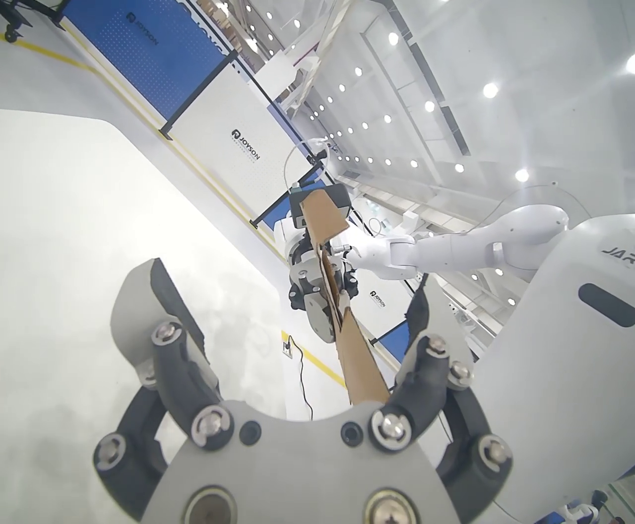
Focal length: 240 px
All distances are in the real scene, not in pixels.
est. distance point [74, 109] to point [51, 367] = 2.3 m
estimated depth of point [51, 367] = 0.2 m
camera range to point [368, 333] = 3.9 m
dist point [494, 125] to point [165, 107] = 5.3 m
point [165, 107] distance to camera = 2.5 m
farther from viewpoint point [107, 304] vs point [47, 319] = Point [107, 304]
